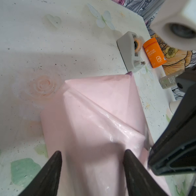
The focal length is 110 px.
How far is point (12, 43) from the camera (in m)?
0.195
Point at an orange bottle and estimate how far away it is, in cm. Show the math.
Pixel: (154, 52)
Edge pixels: (148, 40), (160, 65)
Span in pixels = √((160 - 148)² + (65 - 40)²) = 28 px
Real span ≈ 11.1 cm
Distance from the camera = focal length × real span / span in pixels = 110 × 11.1 / 28 = 43.6 cm
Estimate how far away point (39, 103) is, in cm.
19.2
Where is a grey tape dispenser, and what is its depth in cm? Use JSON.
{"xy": [129, 51], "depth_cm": 35.1}
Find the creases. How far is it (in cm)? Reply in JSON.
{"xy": [93, 110], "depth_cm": 8.7}
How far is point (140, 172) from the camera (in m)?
0.069
